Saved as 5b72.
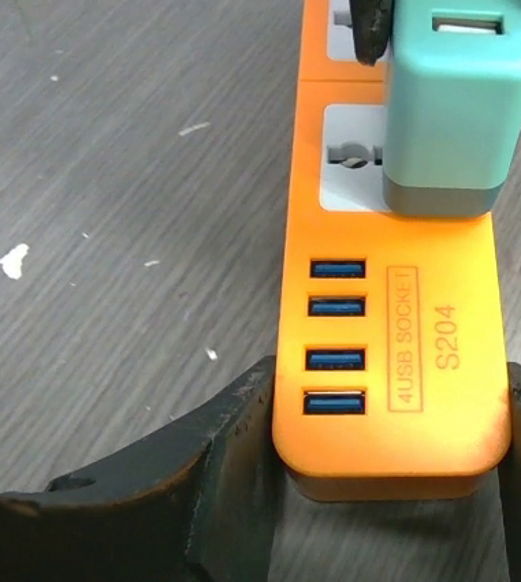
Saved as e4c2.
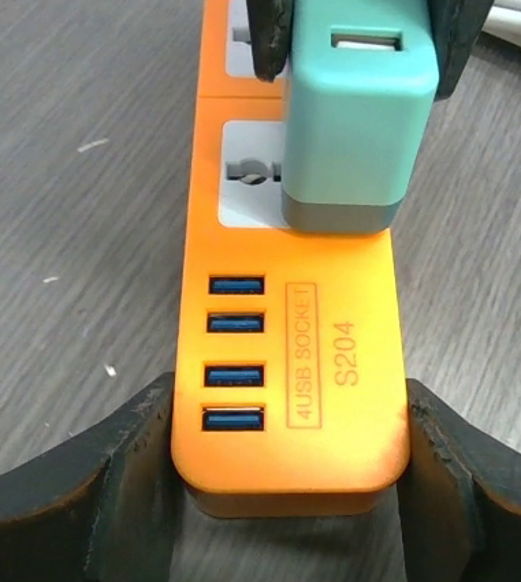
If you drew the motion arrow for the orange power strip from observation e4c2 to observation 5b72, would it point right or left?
right
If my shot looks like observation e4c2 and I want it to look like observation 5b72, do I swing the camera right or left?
left
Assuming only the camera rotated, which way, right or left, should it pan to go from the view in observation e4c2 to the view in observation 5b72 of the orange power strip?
left
